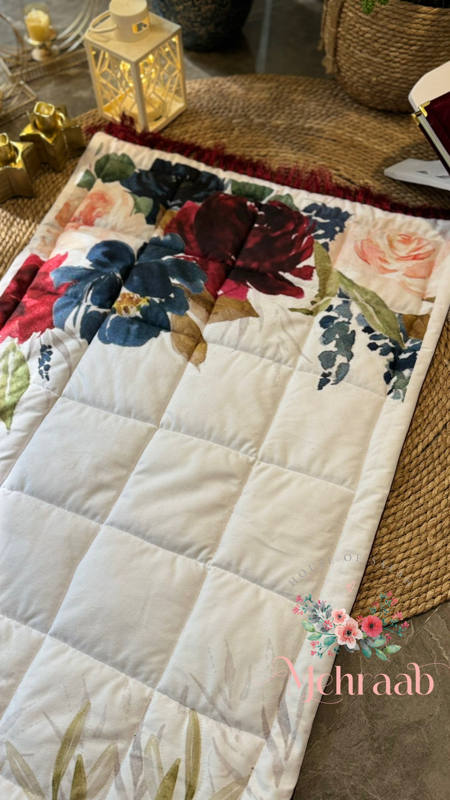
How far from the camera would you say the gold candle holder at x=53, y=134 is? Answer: 1.34 m
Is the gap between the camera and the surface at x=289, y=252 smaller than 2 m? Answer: Yes
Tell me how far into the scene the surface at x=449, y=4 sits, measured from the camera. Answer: 1.29 m
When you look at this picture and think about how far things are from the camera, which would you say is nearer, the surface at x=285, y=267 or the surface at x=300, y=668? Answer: The surface at x=300, y=668
